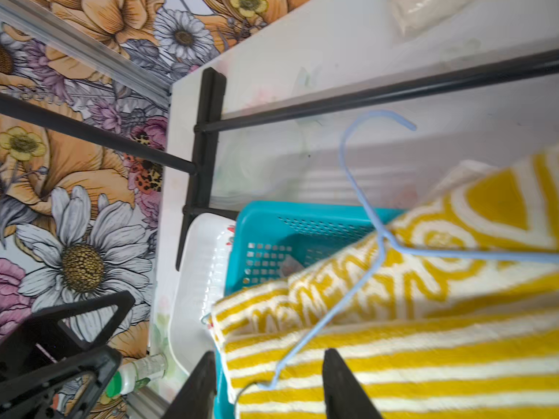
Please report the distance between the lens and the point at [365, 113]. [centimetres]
34.1 centimetres from the camera.

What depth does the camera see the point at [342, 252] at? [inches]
It's about 8.5 inches away.

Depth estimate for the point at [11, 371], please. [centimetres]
Its depth is about 16.2 centimetres.

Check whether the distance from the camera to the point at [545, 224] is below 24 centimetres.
yes

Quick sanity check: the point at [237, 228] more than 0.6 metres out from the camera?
no

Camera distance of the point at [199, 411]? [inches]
The depth is 2.6 inches.

